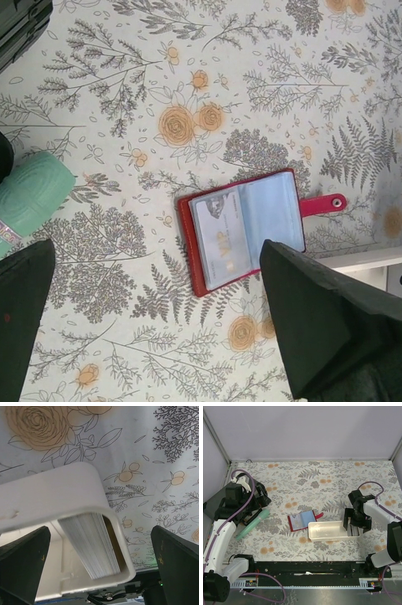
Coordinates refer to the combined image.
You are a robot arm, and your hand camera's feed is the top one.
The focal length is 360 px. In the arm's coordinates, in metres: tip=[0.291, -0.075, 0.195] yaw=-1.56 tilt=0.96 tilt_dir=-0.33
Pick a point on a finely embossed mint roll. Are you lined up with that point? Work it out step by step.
Finely embossed mint roll: pixel (8, 217)
Where the gripper would land, going straight down: (69, 227)
Error right in the picture ~ -0.052 m
Error up in the picture ~ 0.010 m
Picture right, in the arm's axes = (cos(yaw), sin(yaw)) = (cos(-1.56), sin(-1.56)) = (0.011, -1.000)
Picture up, in the arm's axes = (-sin(yaw), cos(yaw)) = (1.000, 0.011)
Move = error right * picture right + error up * picture up = -0.052 * (0.011, -1.000) + 0.010 * (1.000, 0.011) = (0.009, 0.052) m
New position = tip + move = (0.291, -0.075) + (0.009, 0.052) = (0.300, -0.023) m
Length of the move = sqrt(0.009**2 + 0.052**2) = 0.053 m
Lined up (within 0.02 m)? 0.053 >= 0.02, so no
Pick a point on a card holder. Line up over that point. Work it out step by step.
Card holder: pixel (240, 230)
Where the gripper would land, going straight down: (69, 227)
Error right in the picture ~ 0.176 m
Error up in the picture ~ -0.006 m
Picture right, in the arm's axes = (cos(yaw), sin(yaw)) = (cos(-1.56), sin(-1.56)) = (0.011, -1.000)
Picture up, in the arm's axes = (-sin(yaw), cos(yaw)) = (1.000, 0.011)
Move = error right * picture right + error up * picture up = 0.176 * (0.011, -1.000) + (-0.006) * (1.000, 0.011) = (-0.004, -0.176) m
New position = tip + move = (0.291, -0.075) + (-0.004, -0.176) = (0.287, -0.251) m
Length of the move = sqrt((-0.004)**2 + (-0.176)**2) = 0.176 m
Lined up to begin with (within 0.02 m)? 0.176 >= 0.02, so no
